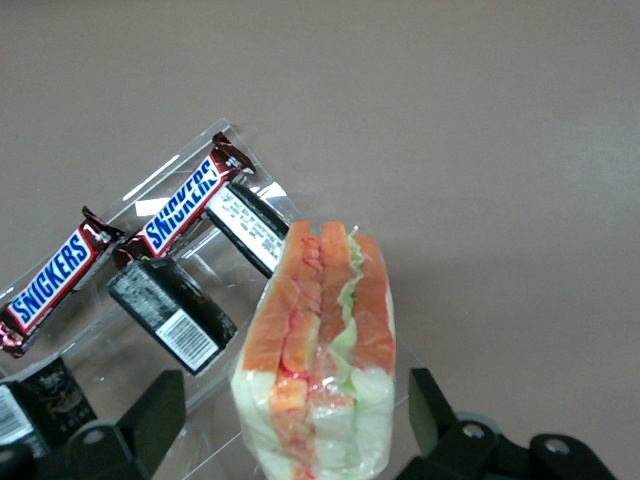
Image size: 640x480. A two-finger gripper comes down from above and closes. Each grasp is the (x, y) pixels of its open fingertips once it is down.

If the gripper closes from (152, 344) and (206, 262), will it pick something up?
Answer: Yes

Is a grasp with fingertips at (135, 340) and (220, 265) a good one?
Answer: Yes

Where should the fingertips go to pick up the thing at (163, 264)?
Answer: [[140, 337], [221, 273]]

